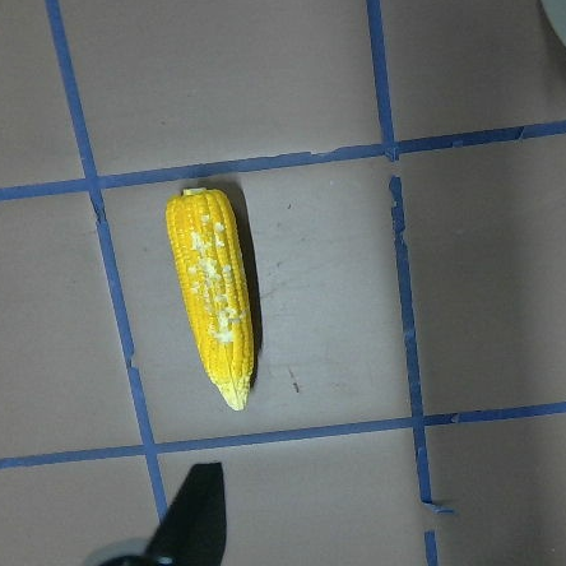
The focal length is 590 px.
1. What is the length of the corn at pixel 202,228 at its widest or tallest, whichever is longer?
183 millimetres
